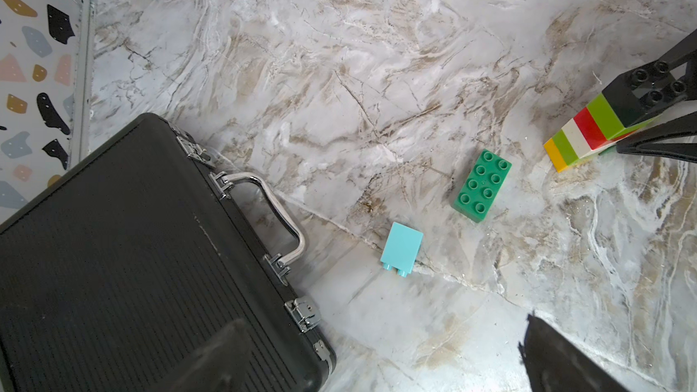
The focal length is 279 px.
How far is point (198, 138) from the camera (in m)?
0.337
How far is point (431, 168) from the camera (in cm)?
30.7
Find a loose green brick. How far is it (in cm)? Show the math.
Position in the image: (482, 185)
Edge pixels: (466, 216), (499, 156)
Apparent size = sqrt((499 - 466)^2 + (216 - 156)^2) = 68 px
Actual size: about 6.8 cm
Distance from the camera = focal length * actual size / apparent size = 279 * 6.8 / 68 = 27.9 cm
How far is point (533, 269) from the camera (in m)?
0.272
